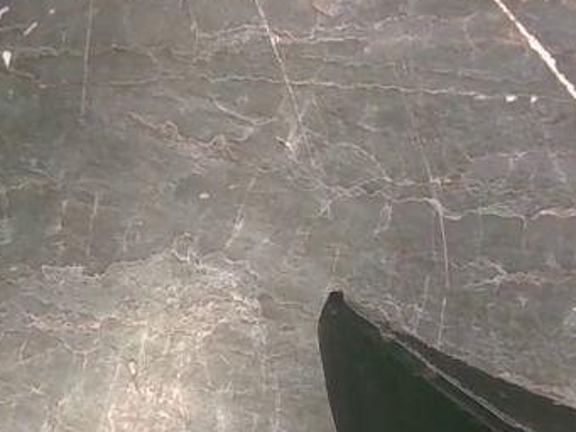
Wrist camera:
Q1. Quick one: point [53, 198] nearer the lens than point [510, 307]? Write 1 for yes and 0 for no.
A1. 0

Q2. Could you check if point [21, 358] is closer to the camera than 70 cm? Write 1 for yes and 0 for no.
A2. 1

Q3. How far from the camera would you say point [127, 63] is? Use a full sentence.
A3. Along the camera's viewing axis, point [127, 63] is 31.2 cm out.

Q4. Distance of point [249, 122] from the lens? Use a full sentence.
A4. Looking through the camera, point [249, 122] is about 29.6 cm away.

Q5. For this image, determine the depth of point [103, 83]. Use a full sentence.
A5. In camera coordinates, point [103, 83] has a depth of 31.3 cm.

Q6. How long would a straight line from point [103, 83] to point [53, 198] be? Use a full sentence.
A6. From point [103, 83] to point [53, 198] it is 5.5 cm.

